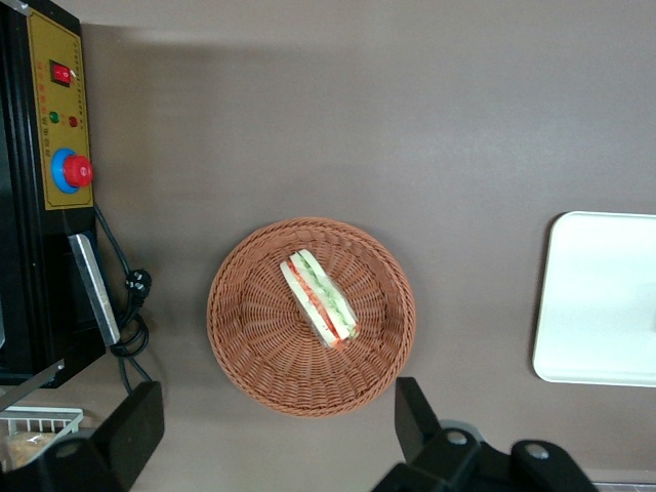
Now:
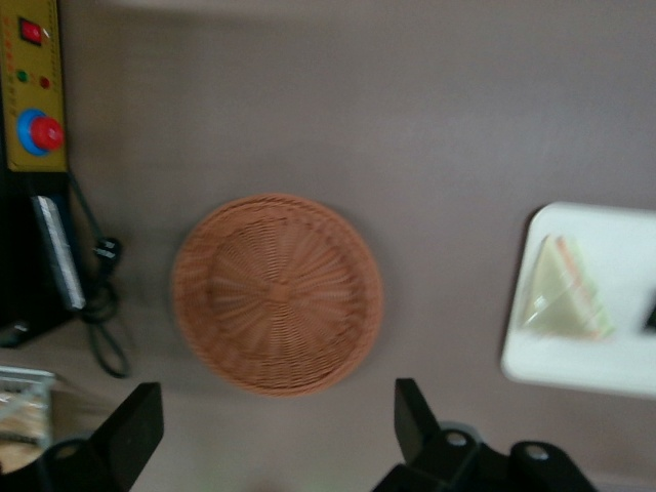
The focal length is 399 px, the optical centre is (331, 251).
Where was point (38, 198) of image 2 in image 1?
[76, 236]
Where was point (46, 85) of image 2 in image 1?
[74, 124]
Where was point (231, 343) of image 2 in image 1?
[265, 367]
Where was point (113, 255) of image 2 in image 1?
[142, 287]
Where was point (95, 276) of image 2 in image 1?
[125, 309]
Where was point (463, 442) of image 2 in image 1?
on the gripper
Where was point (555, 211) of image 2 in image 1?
[573, 220]
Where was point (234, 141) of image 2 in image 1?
[260, 168]
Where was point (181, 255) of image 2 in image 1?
[215, 283]
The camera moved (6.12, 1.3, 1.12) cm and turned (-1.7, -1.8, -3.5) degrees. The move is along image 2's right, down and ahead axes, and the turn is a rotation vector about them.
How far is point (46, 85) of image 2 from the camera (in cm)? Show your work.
Same point in image 1: (74, 124)
Lens distortion: small
Without the rotation = (74, 124) rotated by (1.7, 1.8, 3.5) degrees = (97, 98)
Parallax in x = 97 − 46 = 51 px
Pixels from centre = 97 − 331 = -234 px
Depth = (focal length × move right − pixels from centre × move ahead) / parallax = (399 × 6.12 − (-234) × 1.12) / 51 = (2441.88 − (-262.08)) / 51 = 2703.96 / 51 = 53.0 cm
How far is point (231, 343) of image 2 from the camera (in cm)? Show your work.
Same point in image 1: (265, 367)
Lens distortion: small
Without the rotation = (265, 367) rotated by (1.7, 1.8, 3.5) degrees = (272, 350)
Parallax in x = 272 − 231 = 41 px
Pixels from centre = 272 − 331 = -59 px
Depth = (focal length × move right − pixels from centre × move ahead) / parallax = (399 × 6.12 − (-59) × 1.12) / 41 = (2441.88 − (-66.08)) / 41 = 2507.96 / 41 = 61.2 cm
